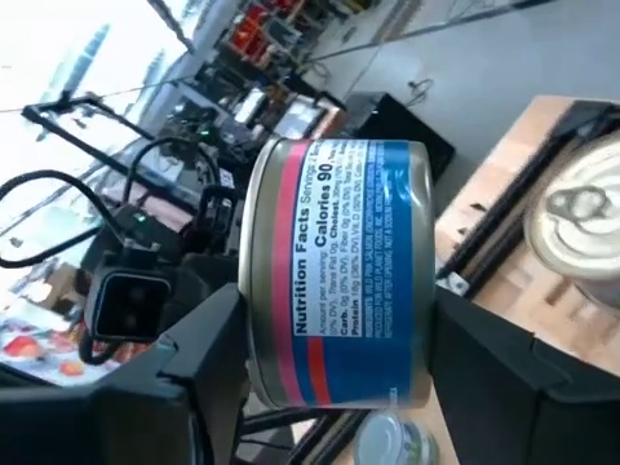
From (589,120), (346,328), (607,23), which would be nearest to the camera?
(346,328)

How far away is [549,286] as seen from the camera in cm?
52.4

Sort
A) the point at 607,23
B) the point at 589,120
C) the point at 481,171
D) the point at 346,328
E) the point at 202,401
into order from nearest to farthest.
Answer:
1. the point at 202,401
2. the point at 346,328
3. the point at 589,120
4. the point at 481,171
5. the point at 607,23

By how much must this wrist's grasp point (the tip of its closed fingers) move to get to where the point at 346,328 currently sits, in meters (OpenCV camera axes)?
(0.001, 0.002, -0.018)

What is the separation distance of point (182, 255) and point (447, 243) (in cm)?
52.8

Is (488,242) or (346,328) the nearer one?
(346,328)

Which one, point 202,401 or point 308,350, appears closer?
point 202,401

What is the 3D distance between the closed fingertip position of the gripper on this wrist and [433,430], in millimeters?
515

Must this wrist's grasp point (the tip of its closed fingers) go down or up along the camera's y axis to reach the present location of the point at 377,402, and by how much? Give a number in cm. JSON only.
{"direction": "down", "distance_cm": 2.2}

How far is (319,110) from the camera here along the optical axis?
1855 mm

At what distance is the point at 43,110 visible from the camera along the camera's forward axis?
82.64 inches

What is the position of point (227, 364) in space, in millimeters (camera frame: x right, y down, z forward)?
(-15, 24, 75)

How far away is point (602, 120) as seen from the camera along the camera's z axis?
545 mm

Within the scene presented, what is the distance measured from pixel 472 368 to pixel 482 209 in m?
0.656

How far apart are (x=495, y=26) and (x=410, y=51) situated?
35.37 inches

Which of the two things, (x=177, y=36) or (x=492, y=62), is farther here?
(x=177, y=36)

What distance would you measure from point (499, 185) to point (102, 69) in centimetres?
412.5

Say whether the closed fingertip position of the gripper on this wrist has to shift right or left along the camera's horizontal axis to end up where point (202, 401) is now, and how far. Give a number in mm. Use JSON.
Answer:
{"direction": "left", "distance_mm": 23}

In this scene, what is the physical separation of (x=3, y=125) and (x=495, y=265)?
387.6 cm

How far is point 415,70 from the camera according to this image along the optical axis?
10.095 ft

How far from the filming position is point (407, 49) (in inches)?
134.31

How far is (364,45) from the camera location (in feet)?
13.240

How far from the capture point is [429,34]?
10.663 feet

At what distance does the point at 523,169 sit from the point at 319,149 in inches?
24.23

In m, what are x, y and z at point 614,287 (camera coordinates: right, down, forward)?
(0.158, 0.029, 0.223)

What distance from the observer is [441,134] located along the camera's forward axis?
7.860ft

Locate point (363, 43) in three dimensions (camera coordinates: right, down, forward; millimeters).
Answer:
(513, -1821, 4064)
